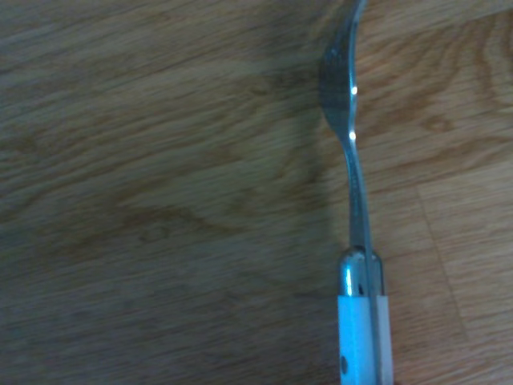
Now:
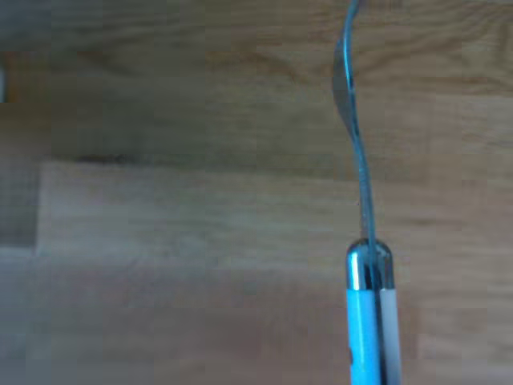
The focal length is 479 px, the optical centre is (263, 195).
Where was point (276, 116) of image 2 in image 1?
[200, 305]
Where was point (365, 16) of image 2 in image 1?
[282, 113]
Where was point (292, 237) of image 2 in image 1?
out of view
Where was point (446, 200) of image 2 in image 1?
[502, 348]
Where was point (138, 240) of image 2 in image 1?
out of view
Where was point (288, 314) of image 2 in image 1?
out of view
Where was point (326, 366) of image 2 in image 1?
out of view
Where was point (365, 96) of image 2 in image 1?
[323, 229]
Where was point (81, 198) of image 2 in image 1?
out of view
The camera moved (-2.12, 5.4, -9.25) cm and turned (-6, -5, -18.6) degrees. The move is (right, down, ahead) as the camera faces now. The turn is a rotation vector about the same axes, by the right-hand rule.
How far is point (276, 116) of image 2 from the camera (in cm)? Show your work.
Same point in image 1: (200, 305)
Lens distortion: small
Without the rotation = (200, 305) rotated by (6, 5, 18.6) degrees = (219, 235)
Parallax in y = 235 - 116 = 119 px
Pixels from centre = 235 - 195 = 40 px
Depth = (focal length * move down - pixels from centre * move ahead) / parallax = (479 * 5.4 - 40 * (-9.25)) / 119 = (2586.6 - (-370)) / 119 = 2956.6 / 119 = 24.8 cm
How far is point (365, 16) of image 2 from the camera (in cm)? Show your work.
Same point in image 1: (282, 113)
Lens distortion: small
Without the rotation = (282, 113) rotated by (6, 5, 18.6) degrees = (359, 78)
Parallax in y = 78 - 16 = 62 px
Pixels from centre = 78 - 195 = -117 px
Depth = (focal length * move down - pixels from centre * move ahead) / parallax = (479 * 5.4 - (-117) * (-9.25)) / 62 = (2586.6 - 1082.25) / 62 = 1504.35 / 62 = 24.3 cm
